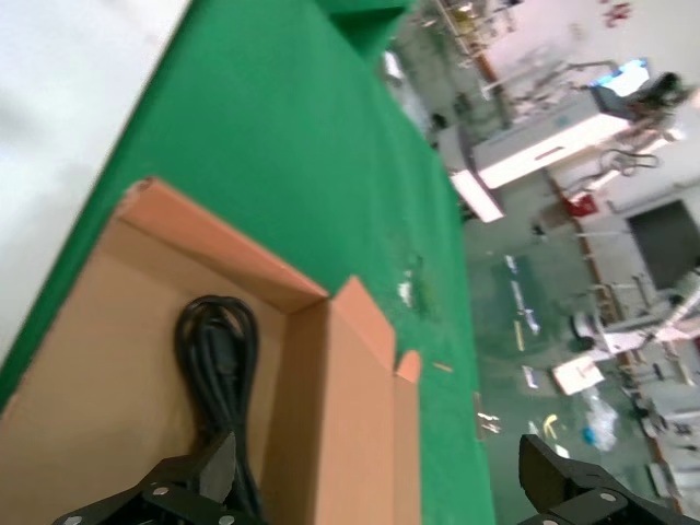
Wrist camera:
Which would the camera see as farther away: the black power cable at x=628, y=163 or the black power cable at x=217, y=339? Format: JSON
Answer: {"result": "black power cable at x=628, y=163"}
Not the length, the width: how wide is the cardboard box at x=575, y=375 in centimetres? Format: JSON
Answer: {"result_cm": 35.0}
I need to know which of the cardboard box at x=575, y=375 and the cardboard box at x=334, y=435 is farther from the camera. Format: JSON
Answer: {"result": "cardboard box at x=575, y=375"}
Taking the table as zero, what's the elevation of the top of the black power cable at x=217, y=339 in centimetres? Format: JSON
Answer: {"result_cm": 3.5}
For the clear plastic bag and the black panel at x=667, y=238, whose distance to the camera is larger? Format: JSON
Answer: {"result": "black panel"}
